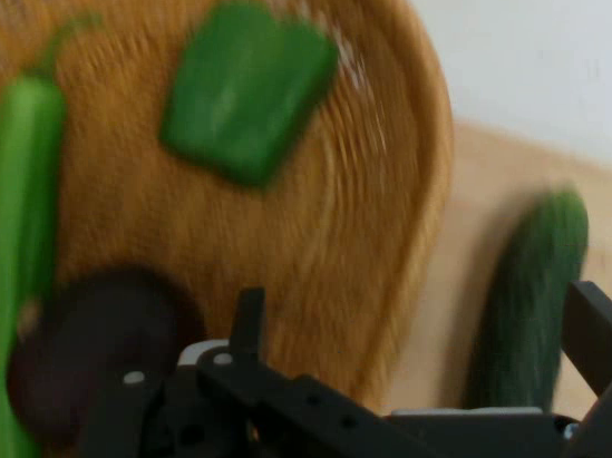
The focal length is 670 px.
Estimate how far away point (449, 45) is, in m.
0.356
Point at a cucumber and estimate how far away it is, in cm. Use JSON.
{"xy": [530, 294], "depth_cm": 30.4}
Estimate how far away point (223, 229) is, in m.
0.329
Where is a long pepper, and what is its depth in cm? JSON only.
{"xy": [11, 252], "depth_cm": 30.7}
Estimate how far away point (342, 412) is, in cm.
11.1
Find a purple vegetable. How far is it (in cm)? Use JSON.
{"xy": [89, 351], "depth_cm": 25.2}
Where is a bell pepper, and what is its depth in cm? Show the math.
Position in the image: (246, 90)
Edge pixels: (212, 170), (279, 19)
Apparent span = sqrt((279 - 212)**2 + (170 - 19)**2) = 165 px
Physical span ~ 7.2 cm
Distance = focal length * physical span / apparent span = 670 * 7.2 / 165 = 29.2 cm
